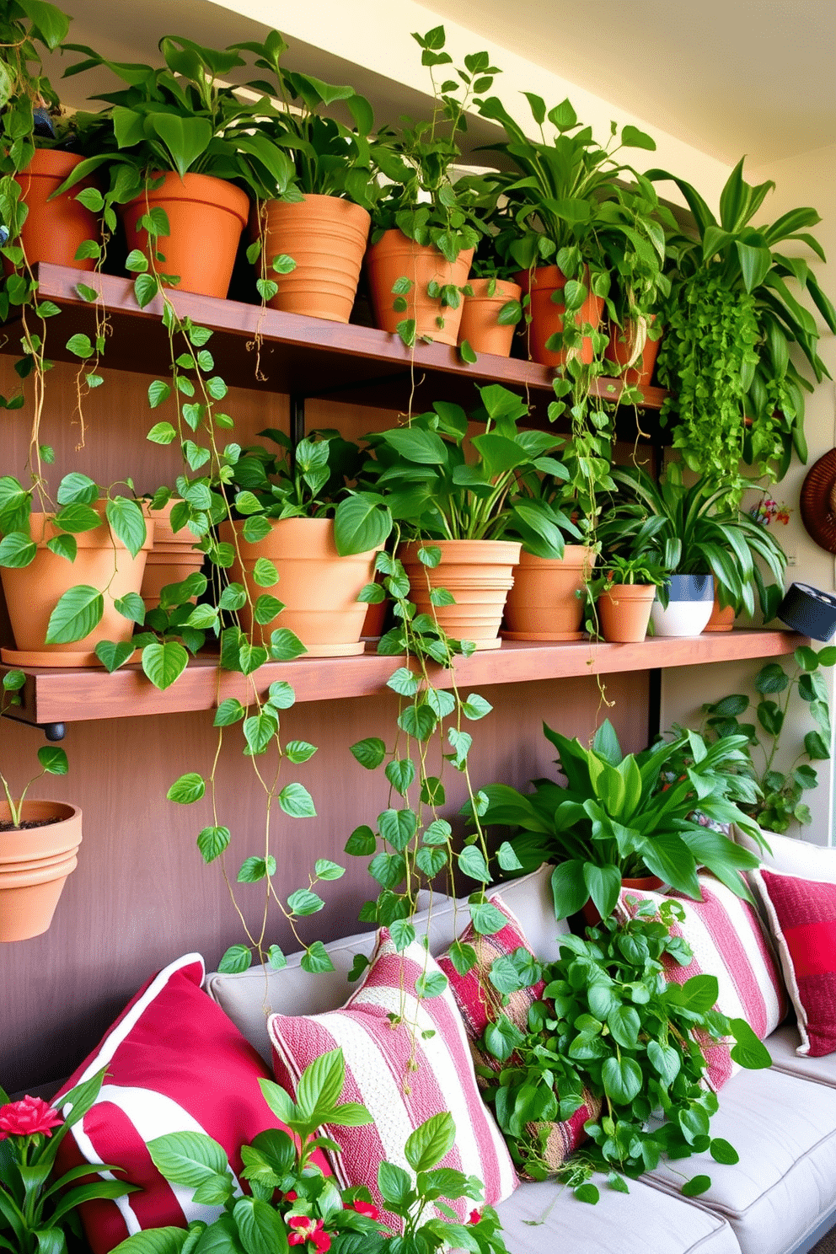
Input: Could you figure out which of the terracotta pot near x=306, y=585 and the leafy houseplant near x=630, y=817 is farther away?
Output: leafy houseplant
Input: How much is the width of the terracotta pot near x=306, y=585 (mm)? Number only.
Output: 267
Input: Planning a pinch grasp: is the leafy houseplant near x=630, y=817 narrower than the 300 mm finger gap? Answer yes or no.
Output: No
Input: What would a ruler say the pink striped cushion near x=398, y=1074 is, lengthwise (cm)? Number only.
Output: 42.5
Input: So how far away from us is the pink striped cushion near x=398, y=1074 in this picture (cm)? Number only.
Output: 244.0
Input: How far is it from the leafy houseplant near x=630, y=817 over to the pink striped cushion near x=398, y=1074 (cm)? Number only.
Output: 97.5
